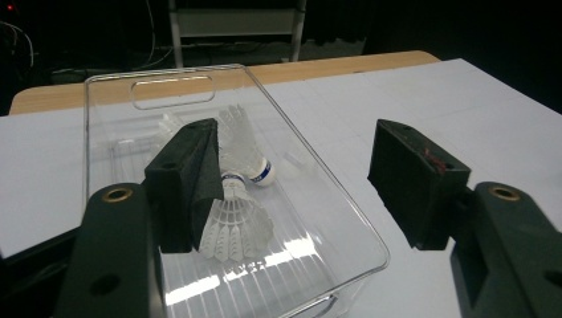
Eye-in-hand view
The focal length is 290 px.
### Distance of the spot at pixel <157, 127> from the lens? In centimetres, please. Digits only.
34.3

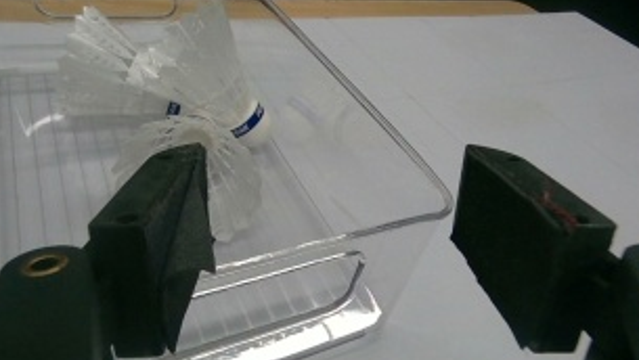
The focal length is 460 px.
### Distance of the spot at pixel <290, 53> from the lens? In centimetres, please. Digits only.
25.4

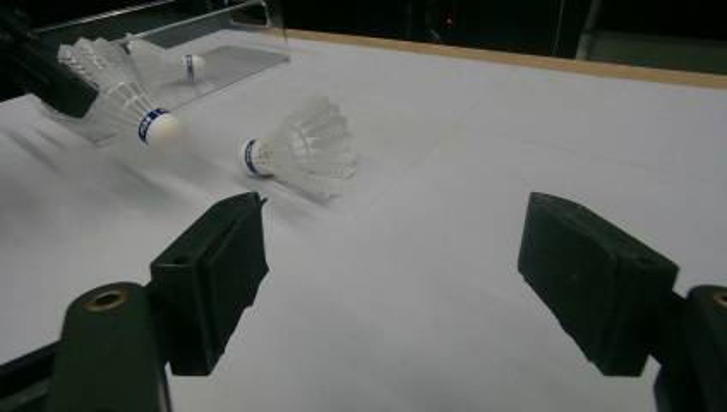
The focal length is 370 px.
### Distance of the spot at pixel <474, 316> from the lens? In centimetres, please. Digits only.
16.1

